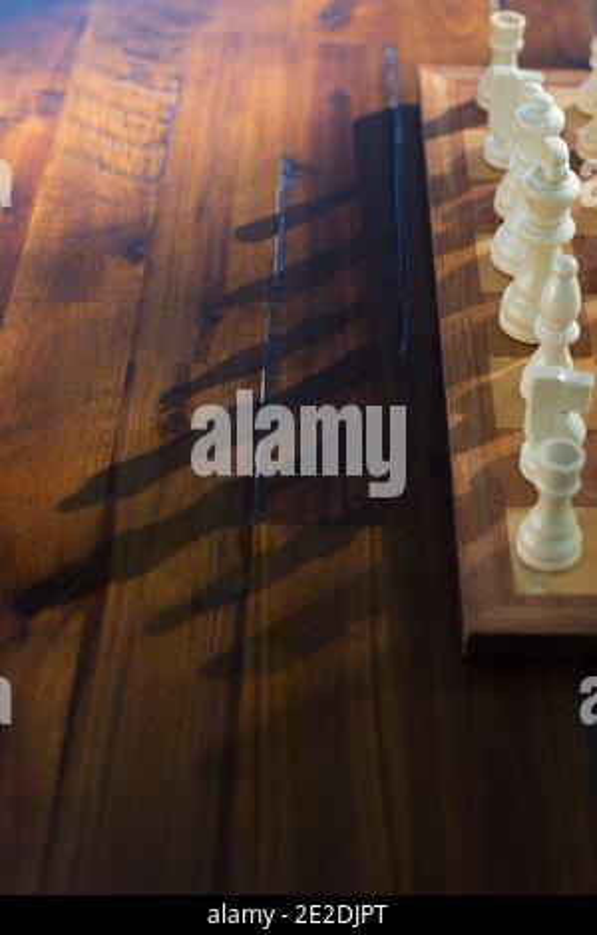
Distance, pixel (406,88) to the white chess piece located at (540,237) in cm?
22.5 centimetres
Distance, pixel (436,138) to pixel (343,100) in cm?
7.8 centimetres
What distance is the white chess piece located at (540,237) from the camera at in cm?
68.1 centimetres
Quick sanity check: pixel (199,319) more than 100 centimetres out from the camera?
No
Depth to pixel (436,138), please. In cm, please.
81.2 centimetres
So how far away from us is pixel (406,88) in this picture in cm?
88.3 centimetres
Where along the depth axis is pixel (343,100), counting from the camera in cm?
87.4 centimetres
